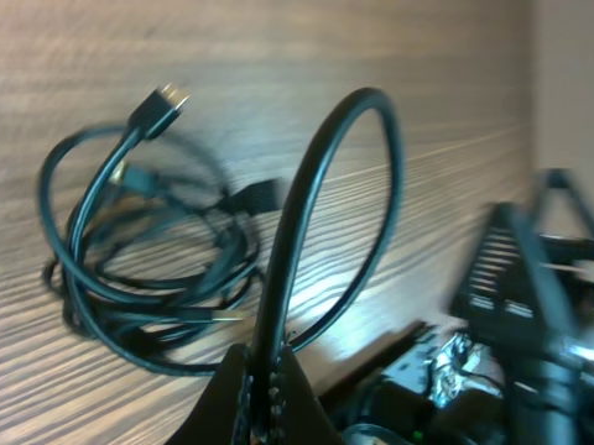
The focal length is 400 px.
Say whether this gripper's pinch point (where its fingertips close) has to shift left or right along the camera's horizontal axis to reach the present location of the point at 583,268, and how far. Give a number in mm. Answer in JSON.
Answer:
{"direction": "right", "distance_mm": 217}

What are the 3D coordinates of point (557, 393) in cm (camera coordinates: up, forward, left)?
(-11.2, 27.4, -16.9)

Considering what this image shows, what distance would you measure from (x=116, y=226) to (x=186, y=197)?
0.191ft

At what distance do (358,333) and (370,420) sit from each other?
0.302ft

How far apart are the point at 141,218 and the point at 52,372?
0.120 m

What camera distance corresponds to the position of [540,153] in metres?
0.769

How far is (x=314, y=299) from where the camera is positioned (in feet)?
1.368

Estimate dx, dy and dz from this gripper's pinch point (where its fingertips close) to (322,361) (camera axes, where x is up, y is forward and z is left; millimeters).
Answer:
(-116, 340, -35)

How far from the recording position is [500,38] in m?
0.636

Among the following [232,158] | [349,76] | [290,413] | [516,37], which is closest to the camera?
[290,413]

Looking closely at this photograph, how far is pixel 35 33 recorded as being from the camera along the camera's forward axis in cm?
23.2

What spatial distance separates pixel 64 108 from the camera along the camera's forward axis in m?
0.247

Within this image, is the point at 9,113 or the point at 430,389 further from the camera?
the point at 430,389

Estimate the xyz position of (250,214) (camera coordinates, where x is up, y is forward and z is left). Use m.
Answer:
(0.007, 0.352, 0.042)

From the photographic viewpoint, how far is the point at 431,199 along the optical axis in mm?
546

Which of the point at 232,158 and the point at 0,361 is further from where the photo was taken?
the point at 232,158

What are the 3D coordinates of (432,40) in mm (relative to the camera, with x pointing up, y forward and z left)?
(228, 515, -168)

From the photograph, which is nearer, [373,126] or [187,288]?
[187,288]

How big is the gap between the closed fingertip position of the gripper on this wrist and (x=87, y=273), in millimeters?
186

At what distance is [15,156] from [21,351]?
0.408ft

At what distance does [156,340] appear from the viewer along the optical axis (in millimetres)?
303

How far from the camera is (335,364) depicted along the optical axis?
1.473 feet

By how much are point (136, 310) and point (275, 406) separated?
0.773 ft

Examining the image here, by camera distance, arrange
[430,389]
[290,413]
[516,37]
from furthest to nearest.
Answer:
[516,37], [430,389], [290,413]

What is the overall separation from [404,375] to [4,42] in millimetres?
493

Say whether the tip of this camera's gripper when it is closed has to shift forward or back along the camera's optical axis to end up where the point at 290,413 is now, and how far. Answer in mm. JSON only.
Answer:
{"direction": "back", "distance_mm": 33}

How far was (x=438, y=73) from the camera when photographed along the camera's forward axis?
0.532 meters
